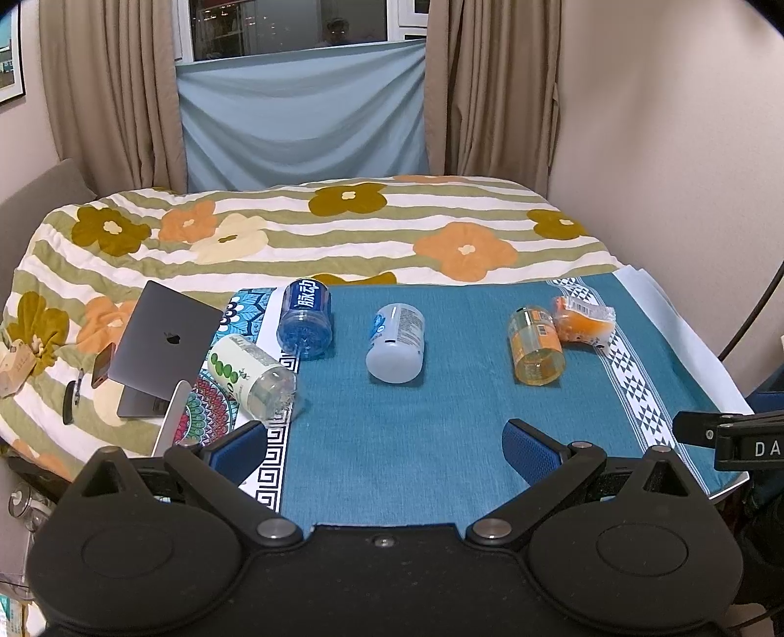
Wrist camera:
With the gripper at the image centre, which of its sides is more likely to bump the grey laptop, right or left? left
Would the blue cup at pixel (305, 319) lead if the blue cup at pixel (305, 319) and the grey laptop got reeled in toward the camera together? yes
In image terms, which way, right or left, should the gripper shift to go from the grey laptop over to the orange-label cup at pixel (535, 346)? right
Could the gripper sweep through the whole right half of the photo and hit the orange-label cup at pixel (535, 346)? yes
